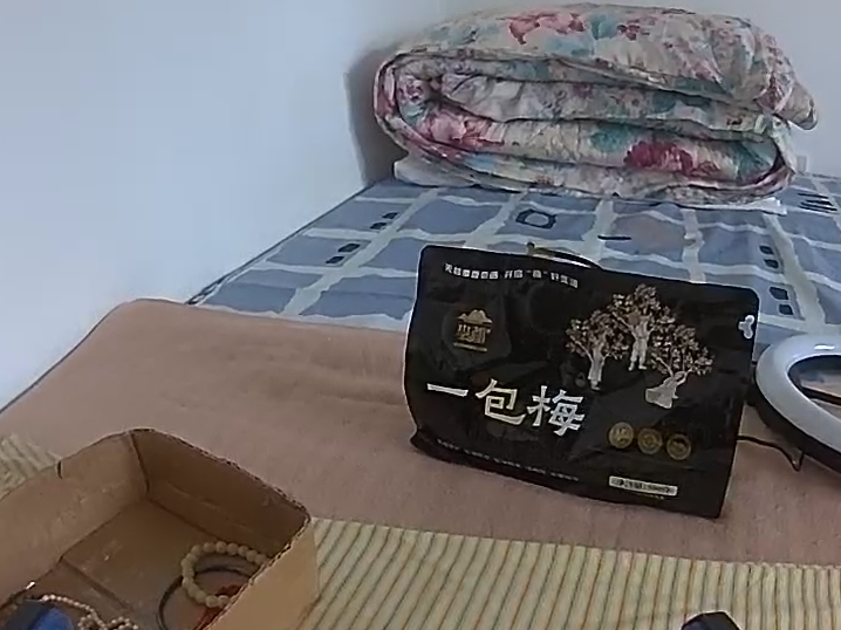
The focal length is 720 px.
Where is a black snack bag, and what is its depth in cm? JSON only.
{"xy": [546, 369], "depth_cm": 47.2}
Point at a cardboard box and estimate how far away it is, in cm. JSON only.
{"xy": [103, 527], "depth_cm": 46.1}
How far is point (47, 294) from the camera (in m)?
0.674
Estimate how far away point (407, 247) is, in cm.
96.3
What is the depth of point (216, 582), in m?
0.415
